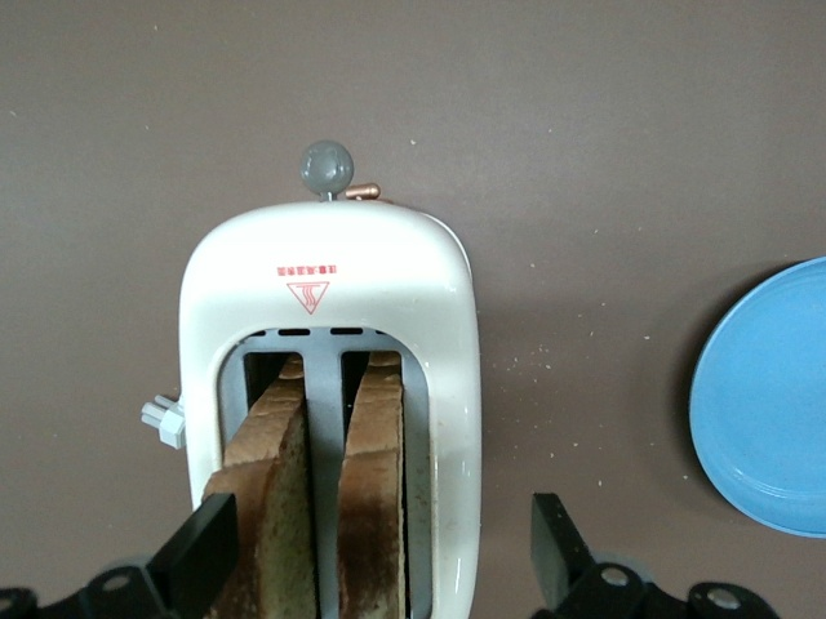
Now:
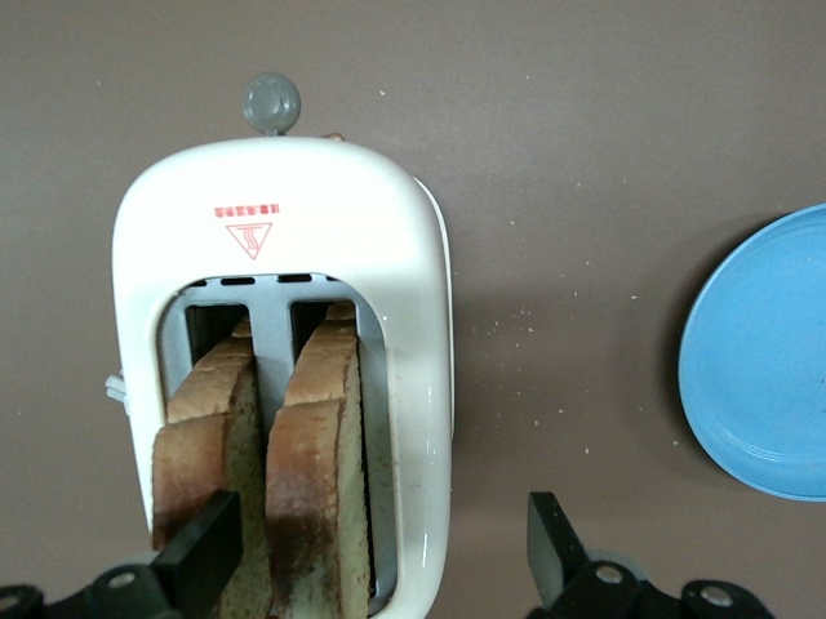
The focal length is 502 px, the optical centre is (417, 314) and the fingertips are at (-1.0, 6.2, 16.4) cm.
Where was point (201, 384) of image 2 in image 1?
[256, 430]
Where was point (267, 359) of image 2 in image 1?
[318, 403]
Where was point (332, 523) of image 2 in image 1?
[395, 566]
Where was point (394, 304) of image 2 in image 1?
[436, 358]
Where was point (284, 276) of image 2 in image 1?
[337, 329]
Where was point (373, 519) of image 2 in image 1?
[410, 552]
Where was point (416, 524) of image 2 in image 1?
[451, 558]
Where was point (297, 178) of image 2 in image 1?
[353, 242]
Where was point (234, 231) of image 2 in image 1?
[294, 288]
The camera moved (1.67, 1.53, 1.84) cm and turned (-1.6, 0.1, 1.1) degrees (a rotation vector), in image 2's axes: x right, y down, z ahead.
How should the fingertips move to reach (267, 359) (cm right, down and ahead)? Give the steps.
Match in image 1: (318, 403)
Lens distortion: small
Corrected for the turn = (318, 403) rotated by (1.6, -0.1, -1.1) degrees = (319, 391)
Parallax in x = 319 - 267 = 52 px
Pixels from centre = 319 - 417 = -98 px
Depth = (focal length * move right - pixels from centre * move ahead) / parallax = (502 * 1.67 - (-98) * 1.84) / 52 = (838.34 - (-180.32)) / 52 = 1018.66 / 52 = 19.6 cm
Right of the camera = (x - centre x) * depth / focal length = (267 - 417) * 19.6 / 502 = -5.9 cm
Down from the camera = (y - centre y) * depth / focal length = (359 - 314) * 19.6 / 502 = 1.8 cm
Offset = (right, down, depth) - fingertips = (-5.9, 1.8, 19.6) - (-1.0, 6.2, 16.4) = (-4.9, -4.4, 3.2) cm
Is that point where the fingertips would close? no
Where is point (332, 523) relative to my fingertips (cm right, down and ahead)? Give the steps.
Match in image 1: (395, 566)
Lens distortion: small
Corrected for the turn = (395, 566) rotated by (1.6, -0.1, -1.1) degrees = (399, 549)
Parallax in x = 399 - 332 = 67 px
Pixels from centre = 399 - 417 = -18 px
Depth = (focal length * move right - pixels from centre * move ahead) / parallax = (502 * 1.67 - (-18) * 1.84) / 67 = (838.34 - (-33.12)) / 67 = 871.46 / 67 = 13.0 cm
Right of the camera = (x - centre x) * depth / focal length = (332 - 417) * 13.0 / 502 = -2.2 cm
Down from the camera = (y - centre y) * depth / focal length = (523 - 314) * 13.0 / 502 = 5.4 cm
Offset = (right, down, depth) - fingertips = (-2.2, 5.4, 13.0) - (-1.0, 6.2, 16.4) = (-1.2, -0.8, -3.4) cm
Is that point where the fingertips would close? maybe
